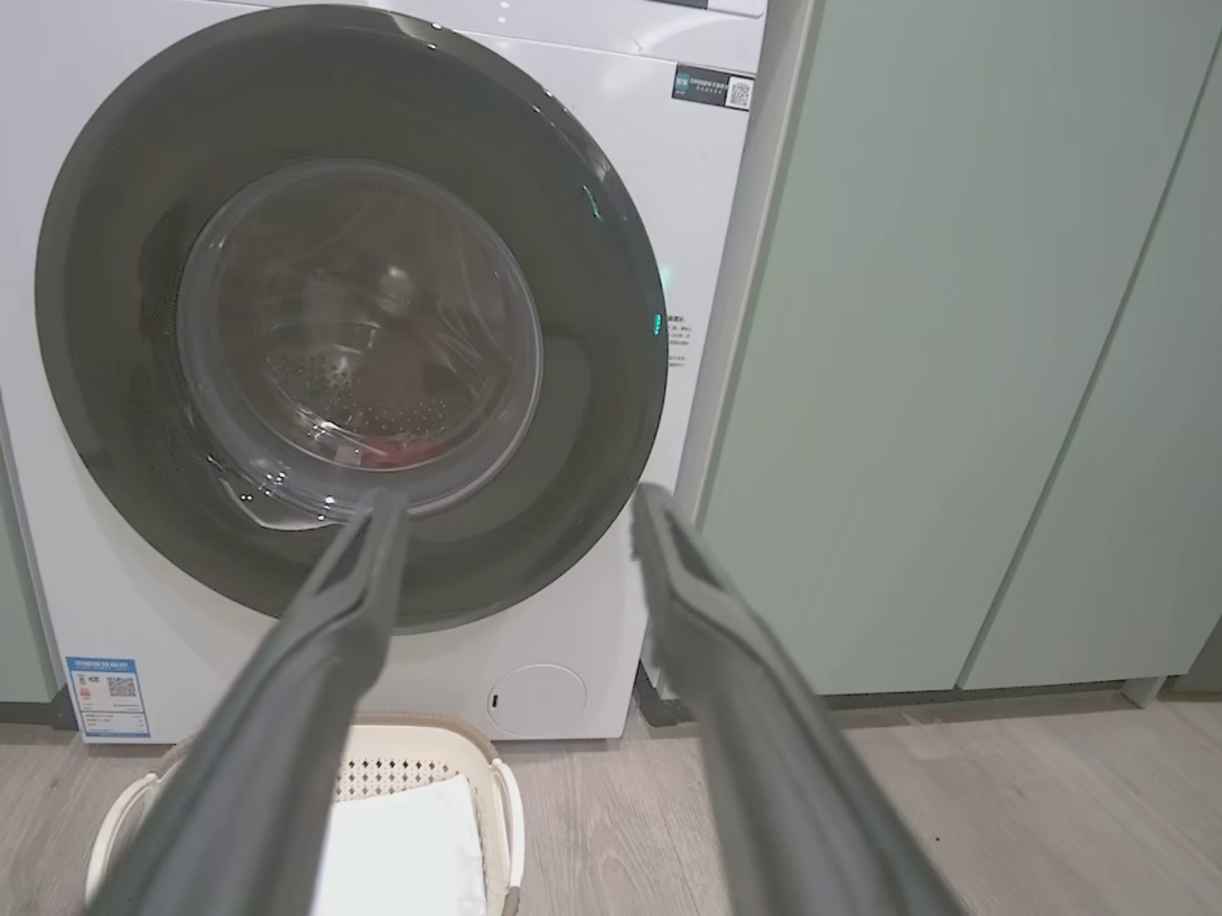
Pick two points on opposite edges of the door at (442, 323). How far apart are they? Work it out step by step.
True size: about 49.4 cm
Edges: (37, 285), (666, 345)
Apparent size = sqrt((666 - 37)^2 + (345 - 285)^2) = 632 px
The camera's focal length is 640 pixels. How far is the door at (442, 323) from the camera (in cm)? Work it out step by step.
Depth = focal length * true size / apparent size = 640 * 49.4 / 632 = 50.0 cm
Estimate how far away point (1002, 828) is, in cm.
72.9
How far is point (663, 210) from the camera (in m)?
0.538
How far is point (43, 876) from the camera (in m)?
0.579
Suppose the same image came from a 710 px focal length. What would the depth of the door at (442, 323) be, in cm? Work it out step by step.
Depth = focal length * true size / apparent size = 710 * 49.4 / 632 = 55.5 cm
